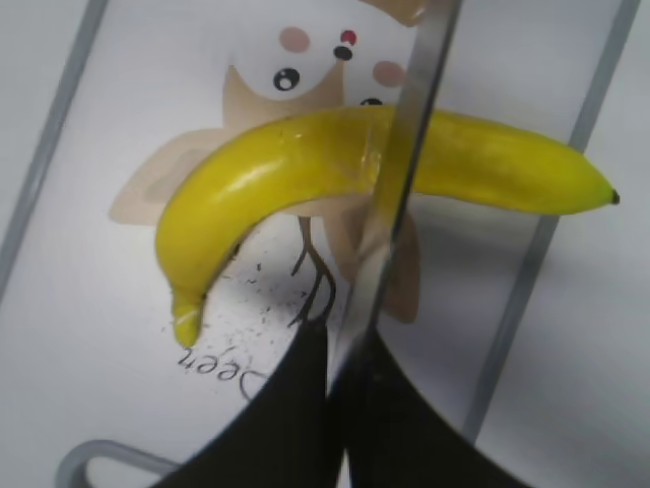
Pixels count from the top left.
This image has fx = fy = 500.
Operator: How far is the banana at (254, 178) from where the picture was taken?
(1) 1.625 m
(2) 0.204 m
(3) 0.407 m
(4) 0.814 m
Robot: 2
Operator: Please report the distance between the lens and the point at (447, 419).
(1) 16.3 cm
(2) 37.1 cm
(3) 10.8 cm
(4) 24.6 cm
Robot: 4
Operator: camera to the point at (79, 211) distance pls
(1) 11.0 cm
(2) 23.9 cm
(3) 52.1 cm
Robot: 2
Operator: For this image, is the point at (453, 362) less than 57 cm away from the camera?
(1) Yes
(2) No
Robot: 1
